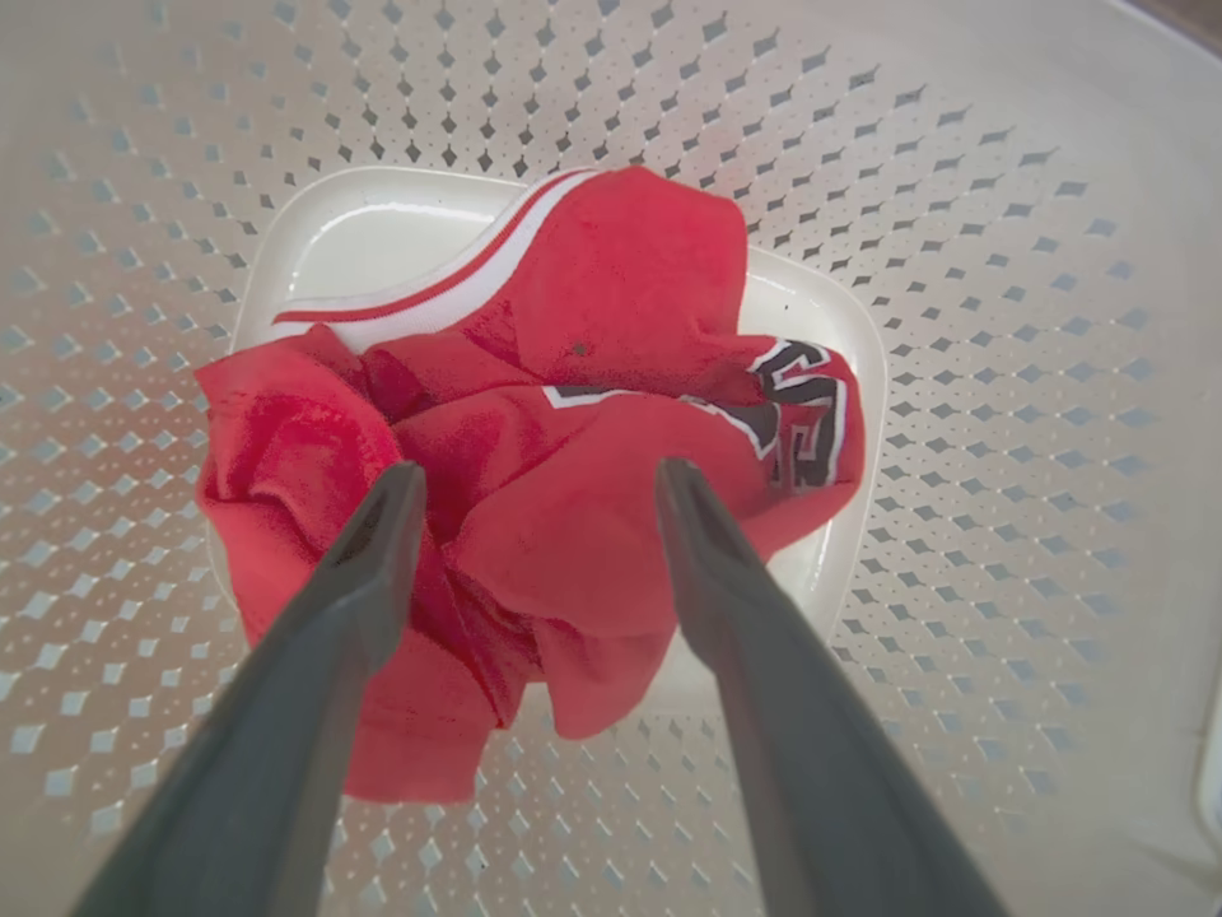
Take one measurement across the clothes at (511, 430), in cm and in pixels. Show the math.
Physical size ≈ 15.4 cm
Opposite edges: (434, 276), (644, 692)
Apparent size = √((644 - 434)² + (692 - 276)²) = 466 px
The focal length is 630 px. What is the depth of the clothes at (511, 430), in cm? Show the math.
Distance = focal length × physical size / apparent size = 630 × 15.4 / 466 = 20.8 cm
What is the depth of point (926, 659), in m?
0.224
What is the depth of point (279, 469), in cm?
16.4
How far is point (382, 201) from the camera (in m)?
0.231
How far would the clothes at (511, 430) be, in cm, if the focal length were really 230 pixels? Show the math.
Distance = focal length × physical size / apparent size = 230 × 15.4 / 466 = 7.6 cm
